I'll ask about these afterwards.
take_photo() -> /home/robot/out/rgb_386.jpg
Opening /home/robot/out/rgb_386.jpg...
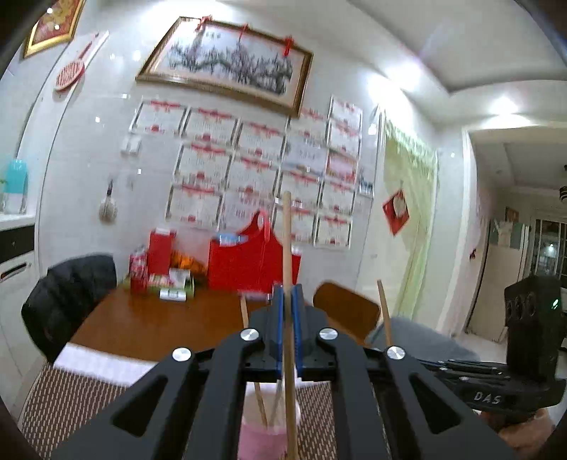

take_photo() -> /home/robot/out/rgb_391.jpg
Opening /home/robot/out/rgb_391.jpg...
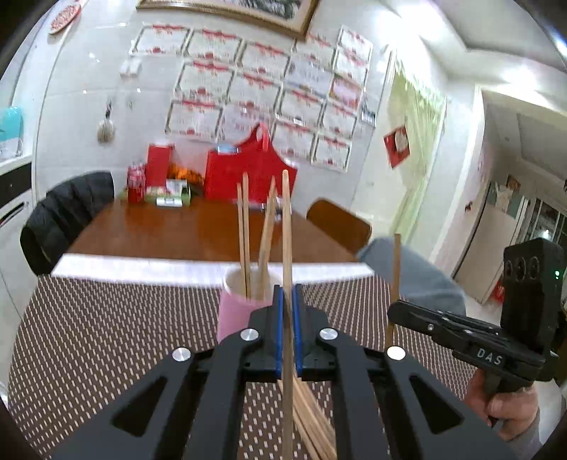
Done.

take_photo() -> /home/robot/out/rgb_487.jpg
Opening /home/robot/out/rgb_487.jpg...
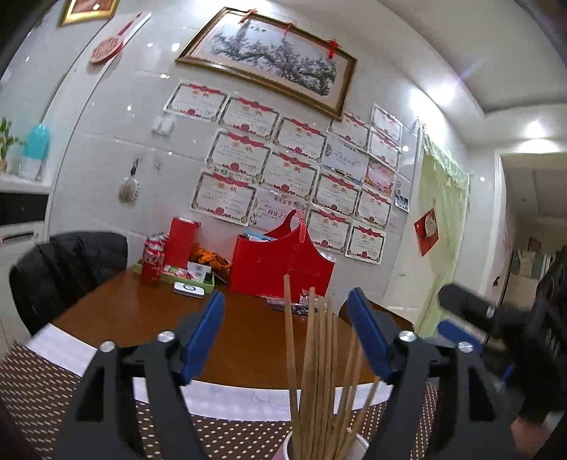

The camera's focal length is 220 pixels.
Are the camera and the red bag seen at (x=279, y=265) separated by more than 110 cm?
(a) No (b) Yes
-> a
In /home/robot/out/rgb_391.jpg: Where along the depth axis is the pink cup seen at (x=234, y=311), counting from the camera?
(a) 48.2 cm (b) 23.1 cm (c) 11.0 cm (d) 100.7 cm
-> b
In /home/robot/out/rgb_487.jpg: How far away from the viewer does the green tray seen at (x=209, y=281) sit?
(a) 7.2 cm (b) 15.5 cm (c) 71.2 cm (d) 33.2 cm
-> c
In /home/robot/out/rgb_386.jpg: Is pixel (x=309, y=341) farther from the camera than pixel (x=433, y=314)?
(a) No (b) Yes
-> a
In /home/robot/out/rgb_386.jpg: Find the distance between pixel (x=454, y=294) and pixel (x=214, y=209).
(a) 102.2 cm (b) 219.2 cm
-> b
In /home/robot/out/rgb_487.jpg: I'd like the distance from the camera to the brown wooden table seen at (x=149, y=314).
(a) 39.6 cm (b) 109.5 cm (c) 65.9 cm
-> a
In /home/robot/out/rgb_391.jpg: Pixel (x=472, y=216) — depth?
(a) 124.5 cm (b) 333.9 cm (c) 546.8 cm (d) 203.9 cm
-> d
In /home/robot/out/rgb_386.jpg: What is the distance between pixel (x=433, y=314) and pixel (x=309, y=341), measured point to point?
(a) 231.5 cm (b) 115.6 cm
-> a
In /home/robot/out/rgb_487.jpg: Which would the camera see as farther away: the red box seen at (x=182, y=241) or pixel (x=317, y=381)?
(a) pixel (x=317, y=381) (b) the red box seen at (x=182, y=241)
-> b
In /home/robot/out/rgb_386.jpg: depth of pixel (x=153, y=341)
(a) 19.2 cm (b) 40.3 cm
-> b
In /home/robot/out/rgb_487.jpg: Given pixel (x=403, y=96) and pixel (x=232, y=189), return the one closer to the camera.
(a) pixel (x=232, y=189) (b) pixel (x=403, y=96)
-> a
